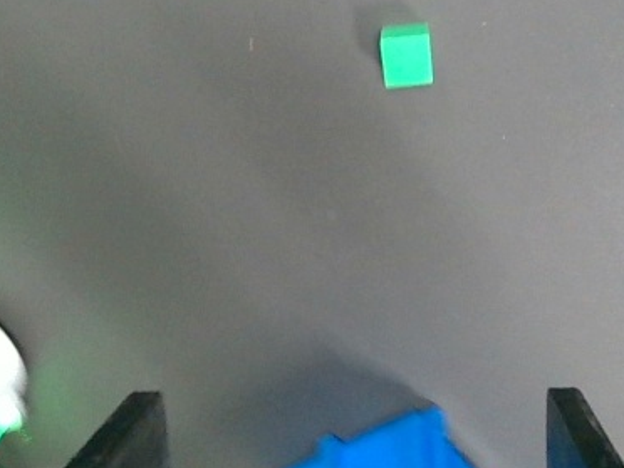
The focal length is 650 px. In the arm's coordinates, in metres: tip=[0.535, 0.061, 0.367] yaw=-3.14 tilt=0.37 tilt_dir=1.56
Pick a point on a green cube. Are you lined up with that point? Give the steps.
Green cube: at (408, 56)
Going straight down, the gripper lands at: (386, 57)
Offset right in the image ≈ 0.016 m
Offset up in the image ≈ 0.000 m
Image right, in the arm's axes = (cos(yaw), sin(yaw)) = (cos(-3.14), sin(-3.14)) = (-1.000, -0.002)
Image up, in the arm's axes = (-sin(yaw), cos(yaw)) = (0.002, -1.000)
Move = offset right × image right + offset up × image up = 0.016 × (-1.000, -0.002) + 0.000 × (0.002, -1.000) = (-0.016, 0.000) m
Goal = tip + move = (0.535, 0.061) + (-0.016, 0.000) = (0.519, 0.061) m
Length of the move = √((-0.016)² + 0.000²) = 0.016 m
Lined up (within 0.02 m)? 0.016 < 0.02, so yes
